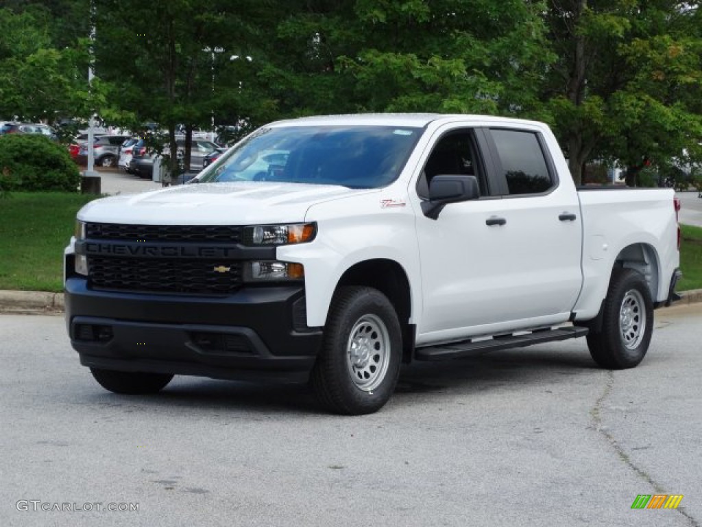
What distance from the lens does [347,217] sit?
890 centimetres

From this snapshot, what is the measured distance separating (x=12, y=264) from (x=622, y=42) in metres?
11.2

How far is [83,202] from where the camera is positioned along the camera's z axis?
89.0 feet

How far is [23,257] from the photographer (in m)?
18.3

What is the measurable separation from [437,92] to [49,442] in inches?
478

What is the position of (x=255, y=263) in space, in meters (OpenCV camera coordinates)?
(-0.59, 0.00, 8.58)

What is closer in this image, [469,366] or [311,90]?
[469,366]

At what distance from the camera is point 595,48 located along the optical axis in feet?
78.1

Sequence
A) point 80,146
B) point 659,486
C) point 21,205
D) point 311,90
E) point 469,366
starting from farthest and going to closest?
point 80,146 > point 21,205 > point 311,90 > point 469,366 > point 659,486

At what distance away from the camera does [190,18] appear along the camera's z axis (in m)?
22.7

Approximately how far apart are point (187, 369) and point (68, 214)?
16107 millimetres

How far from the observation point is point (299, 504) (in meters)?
6.56

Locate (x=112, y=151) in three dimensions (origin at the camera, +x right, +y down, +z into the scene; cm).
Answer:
(-1070, -499, 6275)

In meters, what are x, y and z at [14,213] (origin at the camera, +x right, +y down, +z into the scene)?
(-5.89, -0.88, 24.53)

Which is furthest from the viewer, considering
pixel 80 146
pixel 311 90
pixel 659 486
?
pixel 80 146

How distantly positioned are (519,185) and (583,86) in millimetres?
13896

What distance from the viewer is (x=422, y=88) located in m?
19.6

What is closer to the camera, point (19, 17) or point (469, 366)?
point (469, 366)

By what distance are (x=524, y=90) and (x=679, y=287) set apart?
3725mm

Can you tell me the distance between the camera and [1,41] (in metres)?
20.6

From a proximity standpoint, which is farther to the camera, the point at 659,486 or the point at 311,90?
the point at 311,90

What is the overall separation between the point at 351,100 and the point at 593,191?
9646 mm

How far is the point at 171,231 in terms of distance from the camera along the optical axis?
8766 millimetres
